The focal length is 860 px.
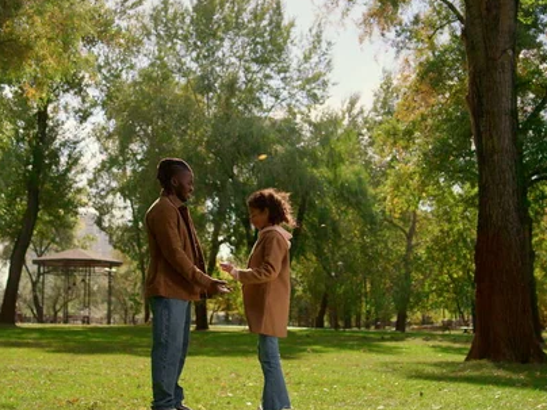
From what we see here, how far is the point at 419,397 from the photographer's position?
34.0 ft

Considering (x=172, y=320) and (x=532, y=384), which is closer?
(x=172, y=320)

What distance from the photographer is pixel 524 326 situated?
15.9 meters

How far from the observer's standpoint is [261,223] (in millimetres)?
7471

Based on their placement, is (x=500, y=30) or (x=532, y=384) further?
(x=500, y=30)

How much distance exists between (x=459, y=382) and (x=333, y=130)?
2395 cm

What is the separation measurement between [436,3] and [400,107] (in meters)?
3.69

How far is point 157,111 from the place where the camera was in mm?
33382

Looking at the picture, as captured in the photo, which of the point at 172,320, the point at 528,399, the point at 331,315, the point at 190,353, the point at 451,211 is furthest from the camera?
the point at 331,315

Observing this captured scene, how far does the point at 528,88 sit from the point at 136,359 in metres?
14.7

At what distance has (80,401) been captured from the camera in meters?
8.56

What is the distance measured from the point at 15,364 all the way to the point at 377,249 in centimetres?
3236

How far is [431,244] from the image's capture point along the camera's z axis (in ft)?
134

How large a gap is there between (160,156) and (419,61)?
37.8 feet

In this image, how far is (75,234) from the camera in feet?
214

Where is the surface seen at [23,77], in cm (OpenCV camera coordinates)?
(-759, -387, 2592)

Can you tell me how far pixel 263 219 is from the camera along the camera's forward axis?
744 cm

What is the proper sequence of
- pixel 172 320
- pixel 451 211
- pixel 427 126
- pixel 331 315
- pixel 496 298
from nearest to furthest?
pixel 172 320 → pixel 496 298 → pixel 427 126 → pixel 451 211 → pixel 331 315

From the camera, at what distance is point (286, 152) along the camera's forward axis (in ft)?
108

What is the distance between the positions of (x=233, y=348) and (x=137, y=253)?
24366 millimetres

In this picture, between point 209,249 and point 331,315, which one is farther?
point 331,315

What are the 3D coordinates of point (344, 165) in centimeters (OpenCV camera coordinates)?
(304, -168, 3714)

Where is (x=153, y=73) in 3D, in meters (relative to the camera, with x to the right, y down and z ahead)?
(-4.90, -5.37, 35.06)
